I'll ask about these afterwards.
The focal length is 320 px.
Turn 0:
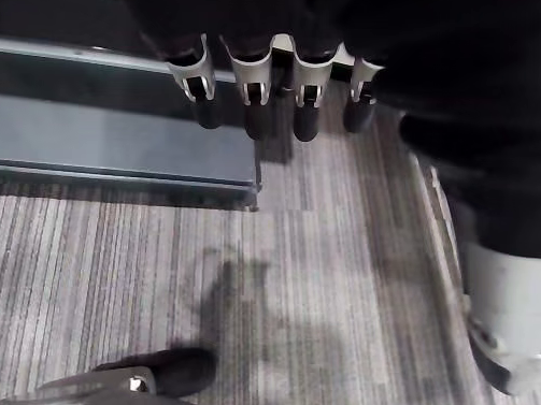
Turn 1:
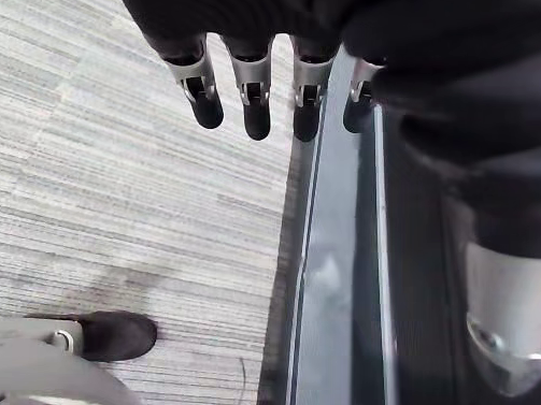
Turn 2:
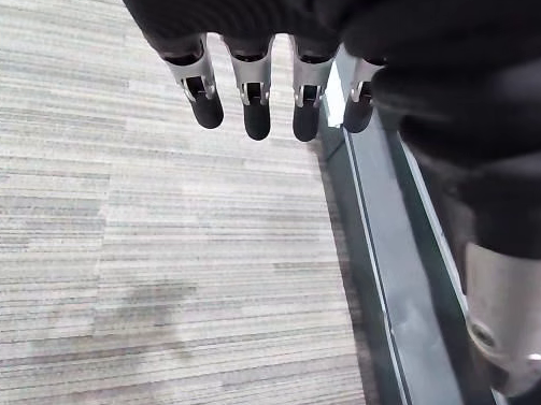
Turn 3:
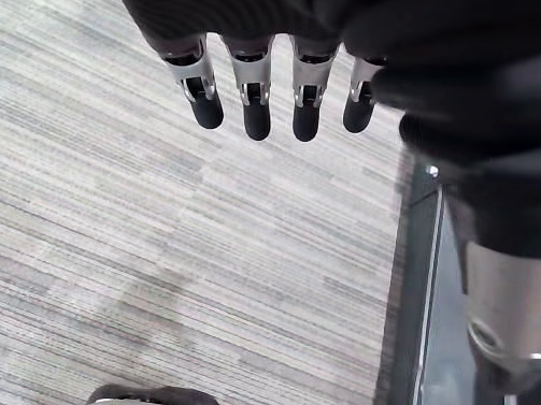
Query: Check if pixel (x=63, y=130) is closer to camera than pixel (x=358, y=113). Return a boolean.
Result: false
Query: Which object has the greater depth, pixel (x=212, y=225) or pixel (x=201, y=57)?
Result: Pixel (x=212, y=225) is farther.
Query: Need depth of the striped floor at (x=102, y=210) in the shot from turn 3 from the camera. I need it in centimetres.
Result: Roughly 58.6 cm.
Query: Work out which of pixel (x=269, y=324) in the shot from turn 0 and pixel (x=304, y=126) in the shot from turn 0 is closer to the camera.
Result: Pixel (x=304, y=126) in the shot from turn 0 is in front.
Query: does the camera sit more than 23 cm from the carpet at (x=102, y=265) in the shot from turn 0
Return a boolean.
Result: true
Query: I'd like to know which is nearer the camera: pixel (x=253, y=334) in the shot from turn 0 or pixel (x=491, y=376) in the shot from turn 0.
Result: Pixel (x=491, y=376) in the shot from turn 0 is nearer.
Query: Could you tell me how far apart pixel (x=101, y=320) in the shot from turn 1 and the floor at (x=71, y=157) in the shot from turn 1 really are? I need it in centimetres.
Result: About 27.4 cm.
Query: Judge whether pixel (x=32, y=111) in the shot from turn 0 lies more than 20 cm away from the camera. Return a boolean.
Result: true
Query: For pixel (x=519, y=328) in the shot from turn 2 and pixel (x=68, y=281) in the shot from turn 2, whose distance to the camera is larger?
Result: I think pixel (x=68, y=281) in the shot from turn 2.
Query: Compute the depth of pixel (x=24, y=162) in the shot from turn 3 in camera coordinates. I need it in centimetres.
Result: It's roughly 58.8 cm from the lens.
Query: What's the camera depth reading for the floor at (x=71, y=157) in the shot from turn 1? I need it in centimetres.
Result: It's roughly 57.7 cm from the lens.
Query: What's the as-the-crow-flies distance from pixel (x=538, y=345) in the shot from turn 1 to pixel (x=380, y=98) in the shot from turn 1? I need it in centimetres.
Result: They're about 7.6 cm apart.
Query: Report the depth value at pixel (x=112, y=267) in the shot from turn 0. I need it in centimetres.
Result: Approximately 57.6 cm.
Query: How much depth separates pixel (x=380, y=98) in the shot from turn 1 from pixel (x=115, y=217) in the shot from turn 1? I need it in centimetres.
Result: 49.5 cm farther.
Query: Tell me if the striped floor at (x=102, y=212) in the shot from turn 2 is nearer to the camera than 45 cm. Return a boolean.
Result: false
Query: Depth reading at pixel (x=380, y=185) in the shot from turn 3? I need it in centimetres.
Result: Looks like 78.9 cm.
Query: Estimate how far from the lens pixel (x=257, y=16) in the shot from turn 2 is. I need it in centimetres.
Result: Roughly 7.8 cm.
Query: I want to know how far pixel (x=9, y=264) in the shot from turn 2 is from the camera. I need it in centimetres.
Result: Roughly 53.1 cm.
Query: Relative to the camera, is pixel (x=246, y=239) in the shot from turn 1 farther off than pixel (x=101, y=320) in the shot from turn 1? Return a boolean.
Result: true
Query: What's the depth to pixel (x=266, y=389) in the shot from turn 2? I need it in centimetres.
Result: I'd estimate 53.9 cm.
